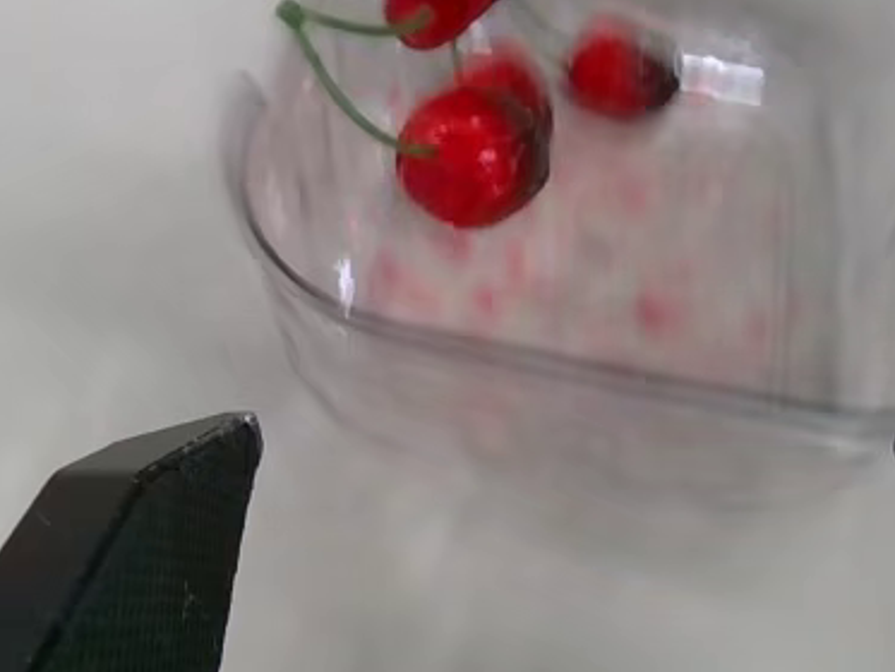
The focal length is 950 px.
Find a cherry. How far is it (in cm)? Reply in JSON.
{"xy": [622, 68], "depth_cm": 25.4}
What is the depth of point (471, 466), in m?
0.218
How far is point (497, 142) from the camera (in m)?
0.216
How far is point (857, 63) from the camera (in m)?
0.286
